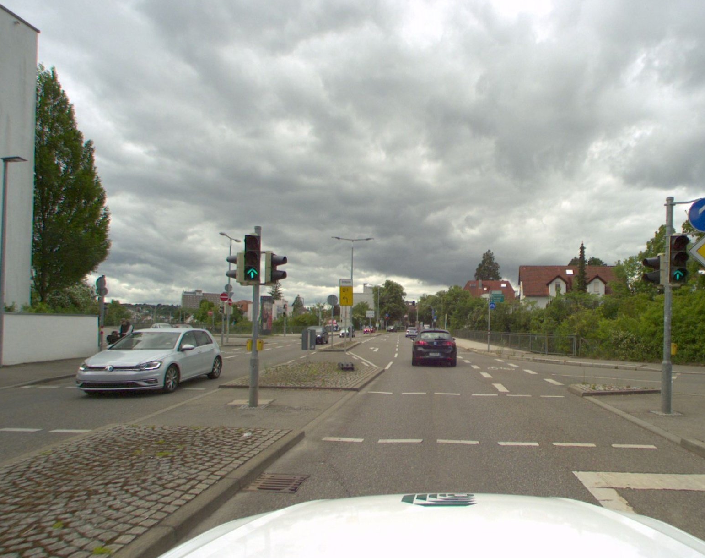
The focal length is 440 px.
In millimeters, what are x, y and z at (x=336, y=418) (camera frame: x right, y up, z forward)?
(-217, -2279, 7282)

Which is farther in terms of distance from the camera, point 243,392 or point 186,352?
point 186,352

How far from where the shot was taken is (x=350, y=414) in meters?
7.54

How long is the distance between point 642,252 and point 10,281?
182 ft

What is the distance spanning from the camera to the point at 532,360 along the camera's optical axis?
19267 millimetres

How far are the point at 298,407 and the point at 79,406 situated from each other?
4.05m

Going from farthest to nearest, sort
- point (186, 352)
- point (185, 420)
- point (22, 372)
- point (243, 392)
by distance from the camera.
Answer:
point (22, 372) → point (186, 352) → point (243, 392) → point (185, 420)

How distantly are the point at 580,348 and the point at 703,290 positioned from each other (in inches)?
232

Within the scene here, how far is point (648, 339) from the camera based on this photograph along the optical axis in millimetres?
16653

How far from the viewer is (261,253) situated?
8588mm

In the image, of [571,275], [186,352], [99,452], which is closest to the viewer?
[99,452]

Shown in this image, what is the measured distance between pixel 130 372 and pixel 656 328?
1832cm

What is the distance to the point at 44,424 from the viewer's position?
24.6 feet

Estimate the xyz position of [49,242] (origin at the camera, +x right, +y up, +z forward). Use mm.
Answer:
(-11517, 1243, 20154)

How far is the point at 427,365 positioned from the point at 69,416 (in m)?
11.3

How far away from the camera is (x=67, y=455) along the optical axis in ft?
16.8

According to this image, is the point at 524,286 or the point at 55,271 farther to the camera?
the point at 524,286

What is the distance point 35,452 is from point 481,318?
5713 cm

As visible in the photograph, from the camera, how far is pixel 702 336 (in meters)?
14.9

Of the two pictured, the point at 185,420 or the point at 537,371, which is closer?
the point at 185,420

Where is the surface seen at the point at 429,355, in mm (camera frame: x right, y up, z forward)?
(2920, -2766, 15760)

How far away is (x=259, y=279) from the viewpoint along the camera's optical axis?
8.38m

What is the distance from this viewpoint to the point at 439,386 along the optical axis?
35.0ft
